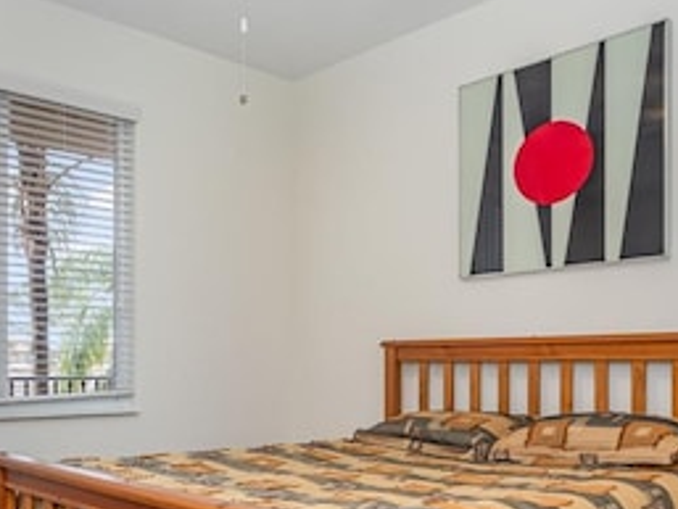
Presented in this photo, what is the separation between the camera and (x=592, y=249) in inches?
130

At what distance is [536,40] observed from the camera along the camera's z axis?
3.63 m

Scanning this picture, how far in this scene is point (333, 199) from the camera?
439 cm

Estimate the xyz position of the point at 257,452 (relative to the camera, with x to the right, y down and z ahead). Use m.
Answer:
(-0.32, 0.75, 2.91)

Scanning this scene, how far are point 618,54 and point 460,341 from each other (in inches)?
50.0

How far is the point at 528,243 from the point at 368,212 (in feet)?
3.18

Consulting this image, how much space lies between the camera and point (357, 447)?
320 centimetres

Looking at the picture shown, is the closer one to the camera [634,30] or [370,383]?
[634,30]

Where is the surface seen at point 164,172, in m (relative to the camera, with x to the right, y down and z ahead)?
(-0.88, -0.40, 3.96)

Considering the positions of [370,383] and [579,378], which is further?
[370,383]

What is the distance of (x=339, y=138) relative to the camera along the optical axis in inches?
174

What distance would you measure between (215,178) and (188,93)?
44cm

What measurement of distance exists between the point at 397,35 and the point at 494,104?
2.37ft

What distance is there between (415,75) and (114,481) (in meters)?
2.77

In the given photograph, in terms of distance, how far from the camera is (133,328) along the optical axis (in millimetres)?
3707

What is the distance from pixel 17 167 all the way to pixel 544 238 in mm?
2268

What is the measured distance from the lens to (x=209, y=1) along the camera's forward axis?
12.1ft

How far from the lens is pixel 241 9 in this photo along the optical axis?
3774 mm

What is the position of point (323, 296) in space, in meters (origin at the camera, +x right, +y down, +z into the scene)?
(-0.10, 0.24, 4.35)

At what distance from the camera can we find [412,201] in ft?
13.1
